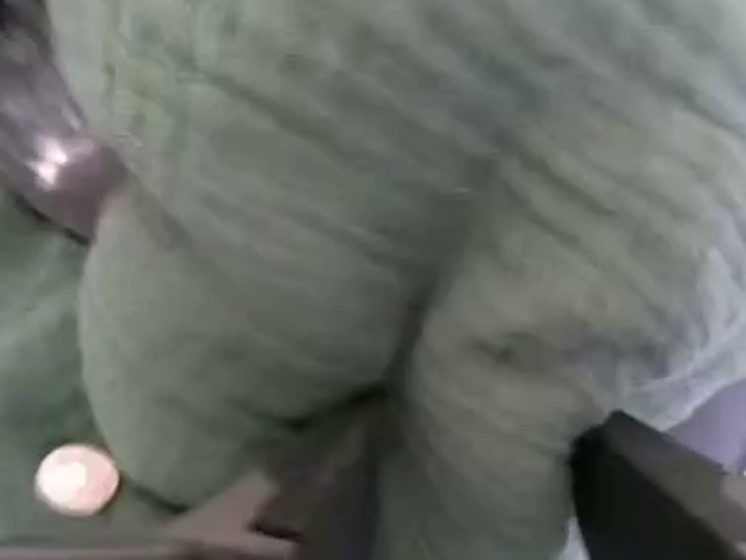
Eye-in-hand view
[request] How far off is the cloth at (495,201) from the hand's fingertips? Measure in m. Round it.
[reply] Approximately 0.04 m
